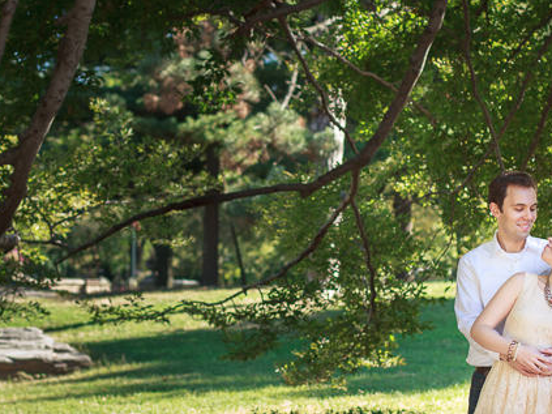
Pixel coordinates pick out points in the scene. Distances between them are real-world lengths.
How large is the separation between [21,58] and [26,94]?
0.51 m

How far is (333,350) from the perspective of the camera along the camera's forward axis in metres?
10.3

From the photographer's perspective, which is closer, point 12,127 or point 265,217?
point 12,127

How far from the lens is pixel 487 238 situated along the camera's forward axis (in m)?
13.1

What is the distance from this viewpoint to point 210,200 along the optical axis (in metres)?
6.78

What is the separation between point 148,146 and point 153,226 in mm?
4069

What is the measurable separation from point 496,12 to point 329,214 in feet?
9.83

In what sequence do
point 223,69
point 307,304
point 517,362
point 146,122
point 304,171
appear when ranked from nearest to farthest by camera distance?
point 517,362
point 223,69
point 307,304
point 304,171
point 146,122

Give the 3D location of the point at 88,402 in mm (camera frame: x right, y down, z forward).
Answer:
(-2906, 3025, 17637)

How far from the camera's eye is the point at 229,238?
52.4m

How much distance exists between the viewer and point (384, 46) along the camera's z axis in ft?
37.5

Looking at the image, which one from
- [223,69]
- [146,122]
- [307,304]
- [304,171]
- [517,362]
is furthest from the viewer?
[146,122]

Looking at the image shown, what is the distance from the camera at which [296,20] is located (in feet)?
41.7

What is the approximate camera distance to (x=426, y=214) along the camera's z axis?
36532 millimetres

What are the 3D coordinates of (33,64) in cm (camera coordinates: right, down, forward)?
(-215, -126, 1021)

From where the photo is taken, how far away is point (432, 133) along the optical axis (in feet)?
36.3

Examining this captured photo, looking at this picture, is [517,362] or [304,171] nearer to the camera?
[517,362]

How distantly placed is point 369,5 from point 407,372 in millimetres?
9020

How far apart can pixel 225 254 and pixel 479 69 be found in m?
45.2

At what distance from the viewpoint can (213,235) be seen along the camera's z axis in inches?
1414

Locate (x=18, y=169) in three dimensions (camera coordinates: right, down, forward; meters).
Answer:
(-1.46, -0.22, 6.54)

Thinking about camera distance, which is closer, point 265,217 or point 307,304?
point 307,304

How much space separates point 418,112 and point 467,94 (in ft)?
5.32
